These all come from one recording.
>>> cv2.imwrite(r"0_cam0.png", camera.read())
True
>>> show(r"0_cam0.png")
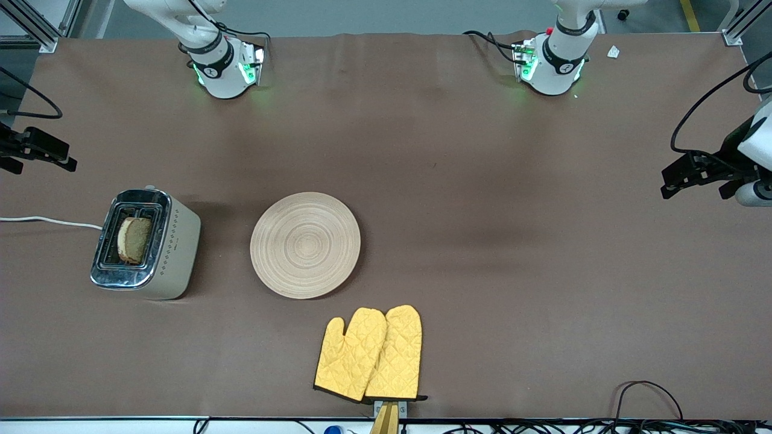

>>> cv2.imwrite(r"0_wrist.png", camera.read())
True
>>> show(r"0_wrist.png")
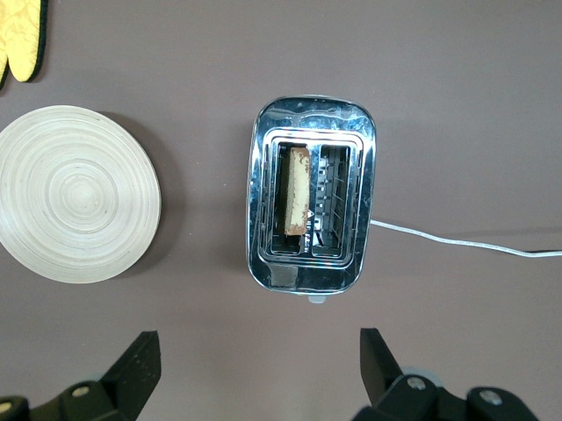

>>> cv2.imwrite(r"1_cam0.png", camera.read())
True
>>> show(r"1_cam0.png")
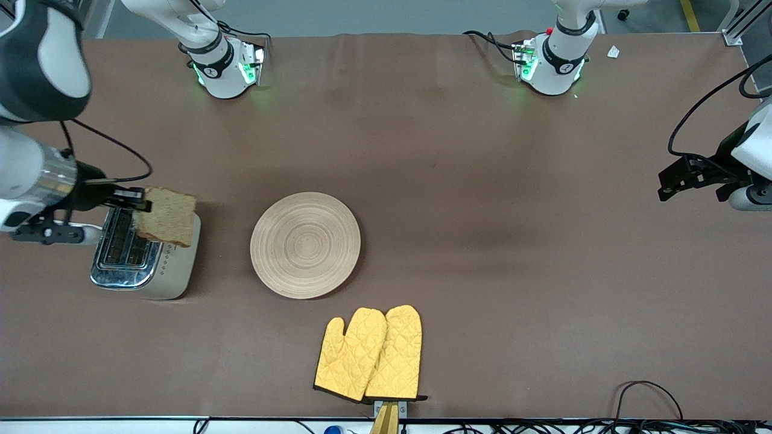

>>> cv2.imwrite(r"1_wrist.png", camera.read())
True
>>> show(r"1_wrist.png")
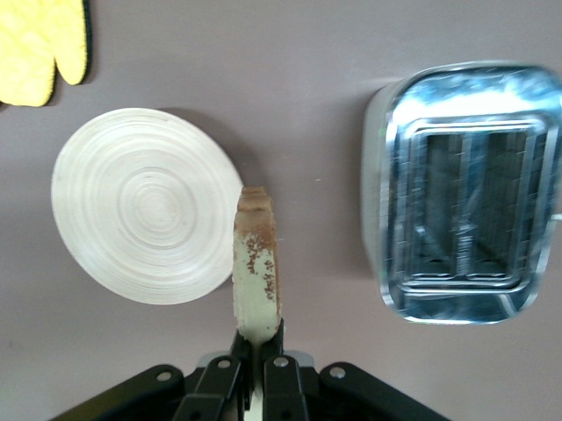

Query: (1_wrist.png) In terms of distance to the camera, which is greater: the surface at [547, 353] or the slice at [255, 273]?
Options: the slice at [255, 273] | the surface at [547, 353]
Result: the surface at [547, 353]
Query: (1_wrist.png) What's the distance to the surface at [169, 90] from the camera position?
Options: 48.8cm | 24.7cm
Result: 48.8cm
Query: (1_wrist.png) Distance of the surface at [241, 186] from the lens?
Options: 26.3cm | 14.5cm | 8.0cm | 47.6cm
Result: 47.6cm
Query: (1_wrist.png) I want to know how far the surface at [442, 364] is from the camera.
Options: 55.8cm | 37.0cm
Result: 55.8cm
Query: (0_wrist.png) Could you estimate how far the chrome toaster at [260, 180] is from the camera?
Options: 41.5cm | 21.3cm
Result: 41.5cm
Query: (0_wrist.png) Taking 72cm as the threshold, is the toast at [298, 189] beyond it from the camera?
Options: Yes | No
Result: No
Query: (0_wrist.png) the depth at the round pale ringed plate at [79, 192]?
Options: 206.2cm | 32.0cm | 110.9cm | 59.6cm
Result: 59.6cm
